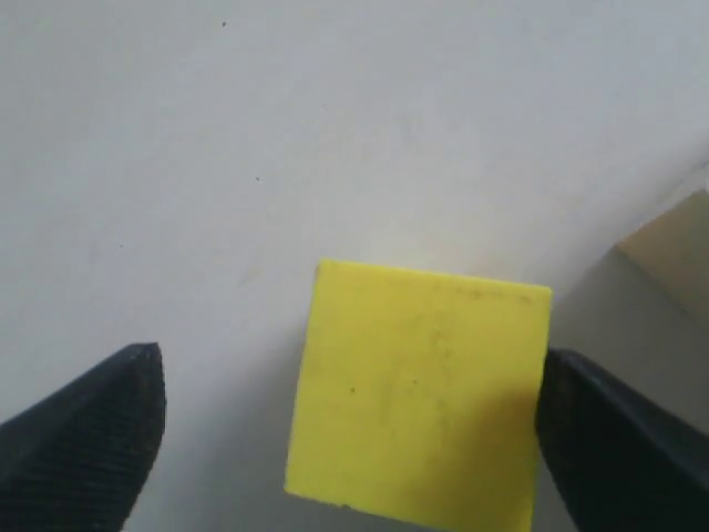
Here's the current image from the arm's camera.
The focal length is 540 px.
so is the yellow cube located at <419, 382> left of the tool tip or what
nope
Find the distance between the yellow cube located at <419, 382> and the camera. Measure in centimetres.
13.2 centimetres
